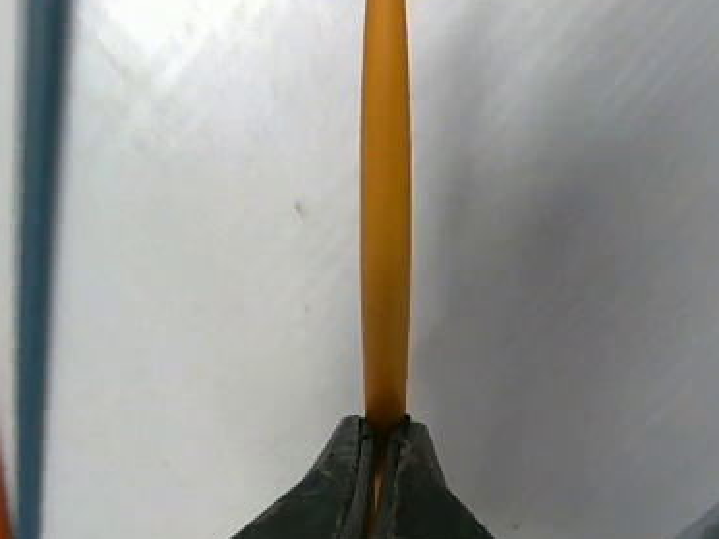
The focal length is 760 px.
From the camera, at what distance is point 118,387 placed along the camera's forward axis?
0.619 feet

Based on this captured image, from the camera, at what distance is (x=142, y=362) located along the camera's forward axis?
0.611 ft

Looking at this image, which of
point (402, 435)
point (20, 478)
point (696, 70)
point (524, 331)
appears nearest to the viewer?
point (402, 435)

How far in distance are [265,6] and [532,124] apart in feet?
0.194

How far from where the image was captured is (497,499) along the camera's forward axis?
19.2cm

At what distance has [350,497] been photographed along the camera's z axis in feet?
0.325

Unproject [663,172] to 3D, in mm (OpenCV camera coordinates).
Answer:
(66, -21, 163)

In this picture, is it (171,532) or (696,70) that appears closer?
(696,70)

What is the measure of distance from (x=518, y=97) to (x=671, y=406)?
0.084 metres

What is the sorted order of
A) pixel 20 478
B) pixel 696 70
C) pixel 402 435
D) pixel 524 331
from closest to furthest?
pixel 402 435 < pixel 696 70 < pixel 524 331 < pixel 20 478

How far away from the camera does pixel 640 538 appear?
0.193 metres

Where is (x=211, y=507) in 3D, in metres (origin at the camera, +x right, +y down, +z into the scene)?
(-0.039, 0.063, 0.198)

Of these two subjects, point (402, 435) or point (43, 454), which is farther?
point (43, 454)

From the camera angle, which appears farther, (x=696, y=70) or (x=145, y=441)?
(x=145, y=441)

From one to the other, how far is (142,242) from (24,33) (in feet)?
0.155

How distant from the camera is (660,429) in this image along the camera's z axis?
0.183 metres

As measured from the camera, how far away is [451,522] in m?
0.089

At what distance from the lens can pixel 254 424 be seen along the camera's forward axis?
0.622 feet

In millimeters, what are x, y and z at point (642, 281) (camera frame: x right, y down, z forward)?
(65, 3, 171)

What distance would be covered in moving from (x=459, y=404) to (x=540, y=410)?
0.020 m

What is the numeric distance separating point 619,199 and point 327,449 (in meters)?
0.088

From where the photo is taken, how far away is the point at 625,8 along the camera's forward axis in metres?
0.154

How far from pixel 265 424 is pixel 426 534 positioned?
0.109 m
